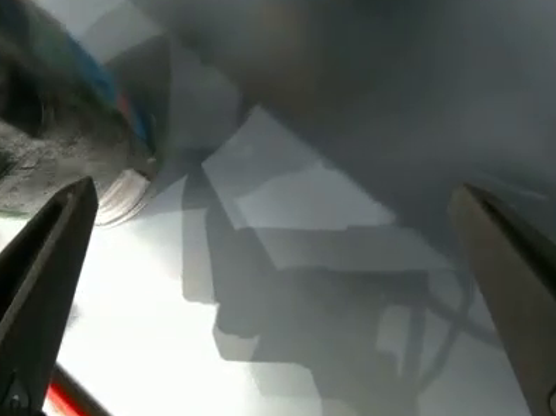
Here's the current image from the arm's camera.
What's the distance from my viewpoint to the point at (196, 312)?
Depth: 19.6 cm.

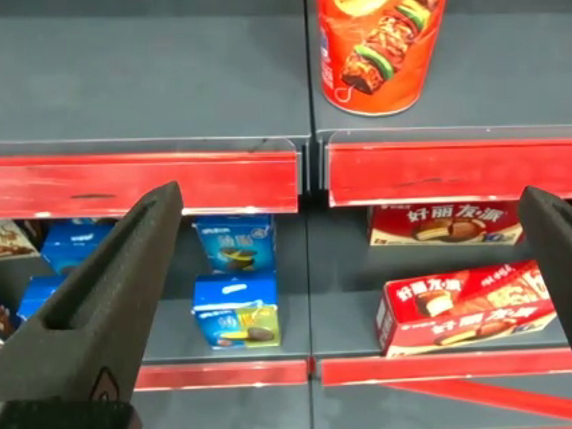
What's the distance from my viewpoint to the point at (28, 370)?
Depth: 7.2 cm.

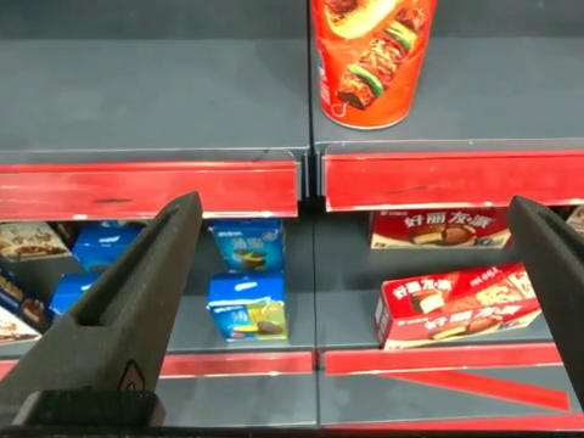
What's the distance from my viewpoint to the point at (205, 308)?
Depth: 61.1 cm.

